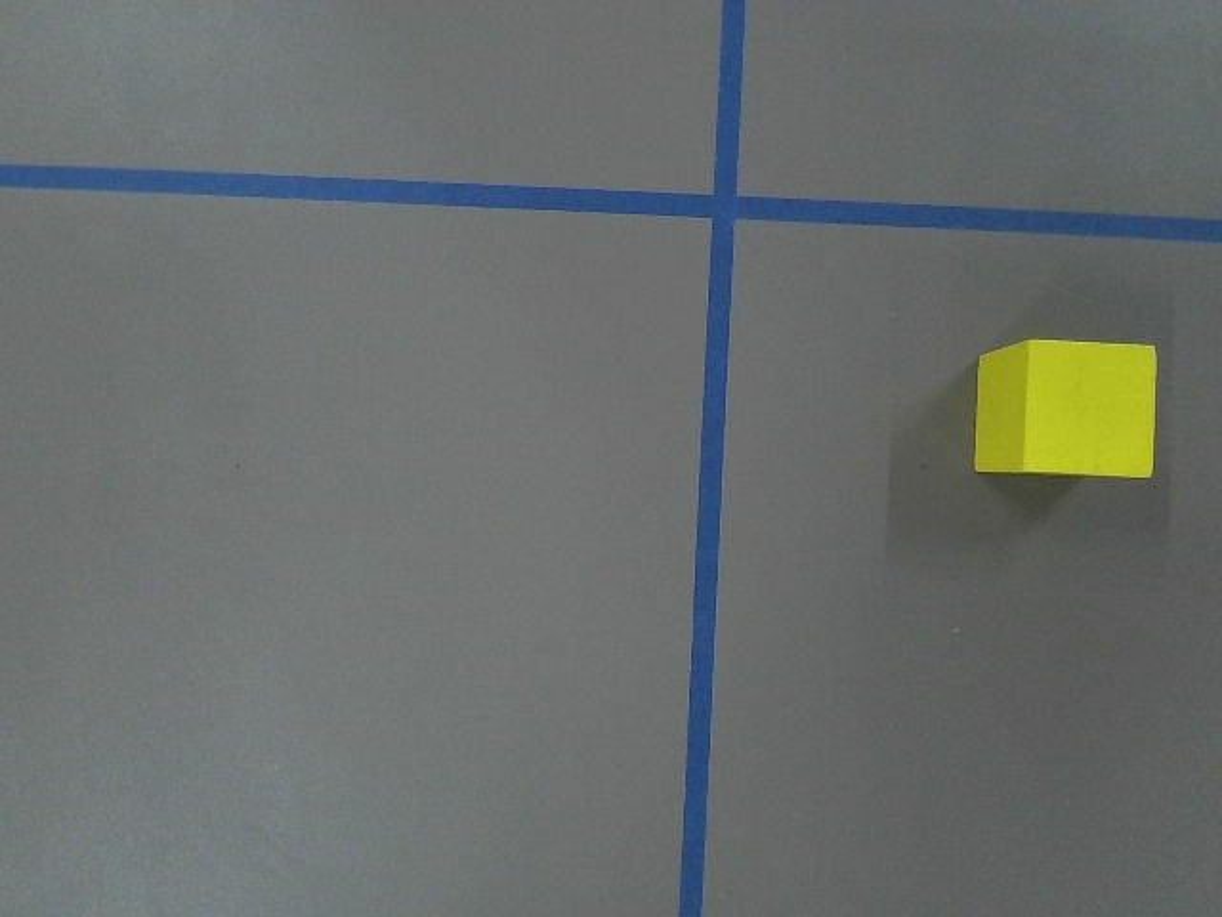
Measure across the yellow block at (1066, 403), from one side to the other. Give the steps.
Real size ≈ 5.1 cm
Edge pixels: (1064, 477), (1068, 341)
Apparent size = sqrt((1068 - 1064)^2 + (477 - 341)^2) = 136 px
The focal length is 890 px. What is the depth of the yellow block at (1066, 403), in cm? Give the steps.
Depth = focal length * real size / apparent size = 890 * 5.1 / 136 = 33.4 cm
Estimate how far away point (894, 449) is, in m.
0.38
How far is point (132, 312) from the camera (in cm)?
38.4
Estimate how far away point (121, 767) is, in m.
0.38
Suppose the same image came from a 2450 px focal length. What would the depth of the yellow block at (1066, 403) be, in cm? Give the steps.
Depth = focal length * real size / apparent size = 2450 * 5.1 / 136 = 91.9 cm
